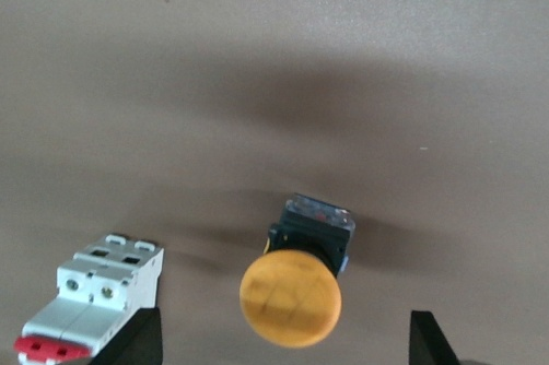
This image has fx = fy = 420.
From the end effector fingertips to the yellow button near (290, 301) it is 0.014 metres.
